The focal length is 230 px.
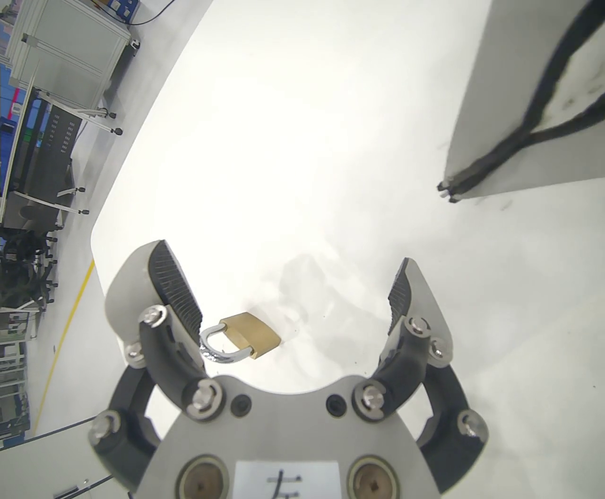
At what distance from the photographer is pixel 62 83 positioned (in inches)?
78.21

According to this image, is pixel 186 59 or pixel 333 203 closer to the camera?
pixel 333 203

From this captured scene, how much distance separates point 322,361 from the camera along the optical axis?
0.175 m

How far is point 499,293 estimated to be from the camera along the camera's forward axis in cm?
12.2

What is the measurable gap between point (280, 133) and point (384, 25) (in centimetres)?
11.0

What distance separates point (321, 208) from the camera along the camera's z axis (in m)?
0.178

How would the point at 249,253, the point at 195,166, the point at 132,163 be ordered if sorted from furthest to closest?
the point at 132,163
the point at 195,166
the point at 249,253

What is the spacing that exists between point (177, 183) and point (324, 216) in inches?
8.11

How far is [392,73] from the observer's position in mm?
153

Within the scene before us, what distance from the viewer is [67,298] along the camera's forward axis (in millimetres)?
2812

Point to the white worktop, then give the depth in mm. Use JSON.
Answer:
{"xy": [330, 117], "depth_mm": 177}

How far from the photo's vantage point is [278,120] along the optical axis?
0.202 metres

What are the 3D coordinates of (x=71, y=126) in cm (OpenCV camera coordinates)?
(-210.1, -116.3, 196.4)

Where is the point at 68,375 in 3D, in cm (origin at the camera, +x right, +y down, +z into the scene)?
(-299.3, 166.5, 274.8)

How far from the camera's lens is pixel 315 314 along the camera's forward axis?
0.587 feet

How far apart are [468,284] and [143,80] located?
9.345ft

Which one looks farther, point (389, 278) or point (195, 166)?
point (195, 166)

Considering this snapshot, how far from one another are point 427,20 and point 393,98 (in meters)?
0.059
